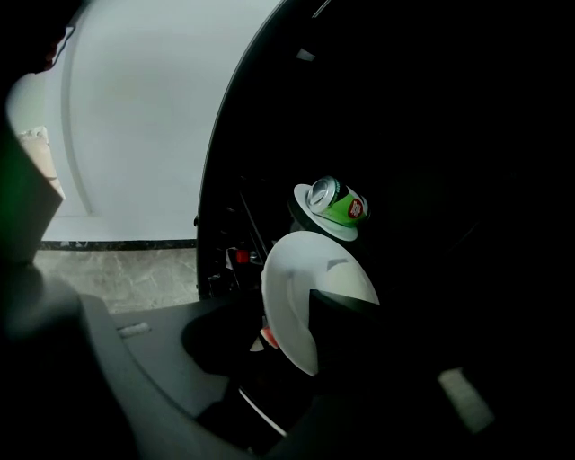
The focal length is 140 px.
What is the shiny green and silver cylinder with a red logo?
A drink can.
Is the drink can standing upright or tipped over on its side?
It looks tipped over.
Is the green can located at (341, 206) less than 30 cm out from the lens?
yes
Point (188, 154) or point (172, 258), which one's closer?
point (188, 154)
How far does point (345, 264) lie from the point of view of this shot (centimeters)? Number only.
15.2
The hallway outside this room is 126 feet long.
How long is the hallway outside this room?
126 feet.
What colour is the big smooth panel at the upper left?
The big panel at the upper left is white.
